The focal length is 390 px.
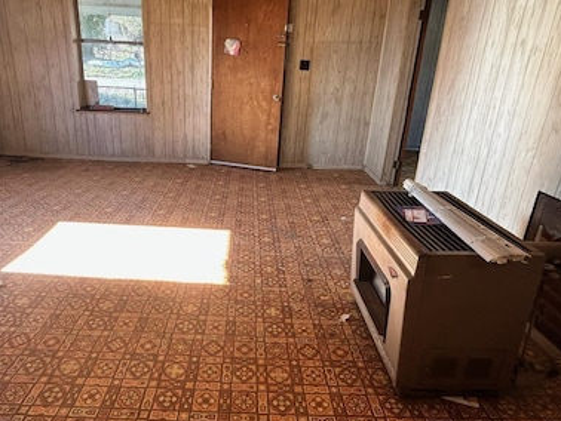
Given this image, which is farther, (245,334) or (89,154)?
(89,154)

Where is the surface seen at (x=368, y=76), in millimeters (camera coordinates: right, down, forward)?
(1039, -1628, 4741)

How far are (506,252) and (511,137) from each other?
1.27 metres

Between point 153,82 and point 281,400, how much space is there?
13.5 ft

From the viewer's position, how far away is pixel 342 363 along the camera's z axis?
1807 mm

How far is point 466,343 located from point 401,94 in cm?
317

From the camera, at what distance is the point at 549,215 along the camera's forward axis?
2009 millimetres

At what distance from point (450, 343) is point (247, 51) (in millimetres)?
3828

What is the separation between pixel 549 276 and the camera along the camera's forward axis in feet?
5.66

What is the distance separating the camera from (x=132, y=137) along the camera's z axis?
4.78m

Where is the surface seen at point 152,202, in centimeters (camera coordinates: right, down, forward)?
(-122, -8, 354)

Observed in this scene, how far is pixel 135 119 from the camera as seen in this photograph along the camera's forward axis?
471 cm

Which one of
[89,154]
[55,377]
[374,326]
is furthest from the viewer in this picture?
[89,154]

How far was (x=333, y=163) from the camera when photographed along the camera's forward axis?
5.05 meters

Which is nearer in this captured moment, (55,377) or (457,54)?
(55,377)

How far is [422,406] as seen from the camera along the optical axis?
63.7 inches

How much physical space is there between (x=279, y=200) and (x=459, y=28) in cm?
202

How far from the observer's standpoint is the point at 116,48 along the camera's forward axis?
5.32 metres

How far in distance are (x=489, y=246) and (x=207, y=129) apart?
398 cm

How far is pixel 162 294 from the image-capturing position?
7.17ft

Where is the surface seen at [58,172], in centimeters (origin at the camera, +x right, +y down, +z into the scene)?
(-255, -44, 421)

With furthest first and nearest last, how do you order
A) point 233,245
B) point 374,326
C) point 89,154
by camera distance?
point 89,154 > point 233,245 > point 374,326

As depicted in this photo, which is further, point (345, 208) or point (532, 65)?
point (345, 208)
